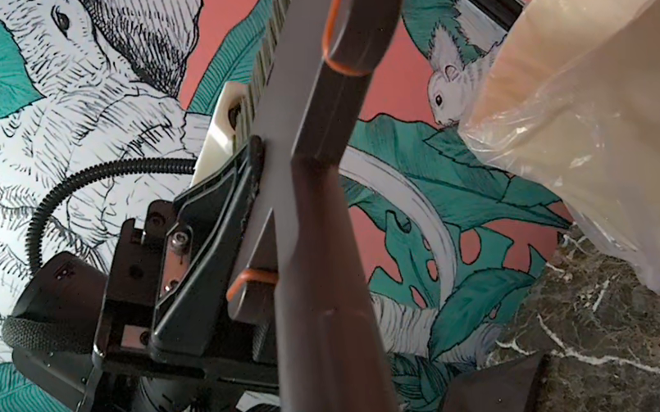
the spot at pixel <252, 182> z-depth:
0.18 m
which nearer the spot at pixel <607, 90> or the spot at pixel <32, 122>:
the spot at pixel <607, 90>
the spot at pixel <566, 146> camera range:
0.39 m
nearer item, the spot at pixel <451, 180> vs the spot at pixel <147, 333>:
the spot at pixel <147, 333>
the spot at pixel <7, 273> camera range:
0.72 m
